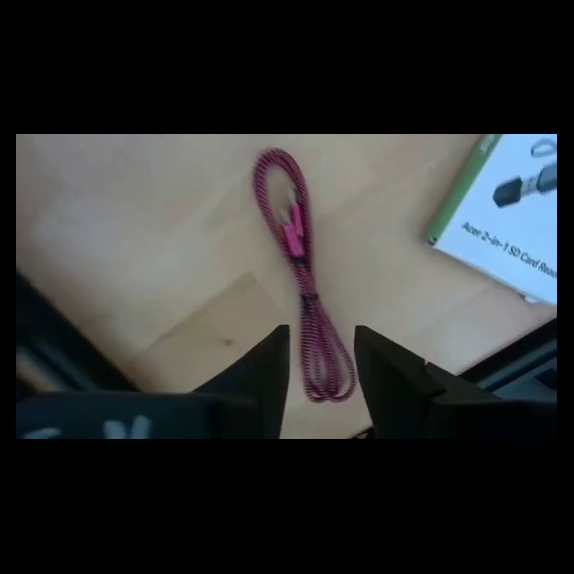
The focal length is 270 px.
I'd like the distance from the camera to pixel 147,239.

Around 15.3 cm.

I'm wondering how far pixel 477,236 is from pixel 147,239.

Estimated: 18.0 cm.

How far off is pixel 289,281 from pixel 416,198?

About 8.6 cm.

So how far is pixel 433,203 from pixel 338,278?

I'd say 6.8 cm.

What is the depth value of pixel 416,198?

Approximately 15.4 cm.

